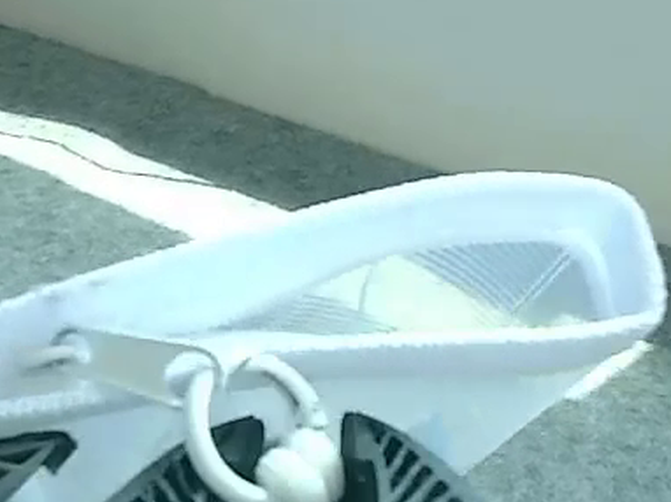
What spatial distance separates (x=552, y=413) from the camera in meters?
0.36

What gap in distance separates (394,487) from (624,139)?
0.40 meters

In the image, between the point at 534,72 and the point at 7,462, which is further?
the point at 534,72

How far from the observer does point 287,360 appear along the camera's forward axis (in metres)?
0.13

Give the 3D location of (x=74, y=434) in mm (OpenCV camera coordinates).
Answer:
(-43, 30, 130)

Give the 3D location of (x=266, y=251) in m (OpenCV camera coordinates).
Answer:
(-0.011, 0.000, 0.126)

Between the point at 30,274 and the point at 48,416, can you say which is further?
the point at 30,274

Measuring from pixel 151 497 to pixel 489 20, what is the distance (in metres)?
0.41

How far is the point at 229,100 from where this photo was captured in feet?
1.81

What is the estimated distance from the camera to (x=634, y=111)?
45.3 centimetres

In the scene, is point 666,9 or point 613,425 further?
point 666,9

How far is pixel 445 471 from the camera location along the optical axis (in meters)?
0.11

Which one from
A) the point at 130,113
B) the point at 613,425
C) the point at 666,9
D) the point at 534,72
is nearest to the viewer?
the point at 613,425

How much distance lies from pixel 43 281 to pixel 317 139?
0.679ft

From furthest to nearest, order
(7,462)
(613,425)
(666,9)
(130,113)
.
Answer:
(130,113) > (666,9) > (613,425) > (7,462)

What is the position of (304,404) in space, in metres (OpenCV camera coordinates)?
(-0.005, 0.025, 0.127)

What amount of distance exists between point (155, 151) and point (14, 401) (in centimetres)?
38.8

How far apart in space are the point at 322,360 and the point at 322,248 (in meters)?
0.02

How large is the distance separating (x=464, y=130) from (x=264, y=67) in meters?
0.15

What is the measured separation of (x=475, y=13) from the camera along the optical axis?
46.3 cm

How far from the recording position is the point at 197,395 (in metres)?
0.12

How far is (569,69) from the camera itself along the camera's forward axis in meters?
0.46

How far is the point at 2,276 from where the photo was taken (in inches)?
15.53
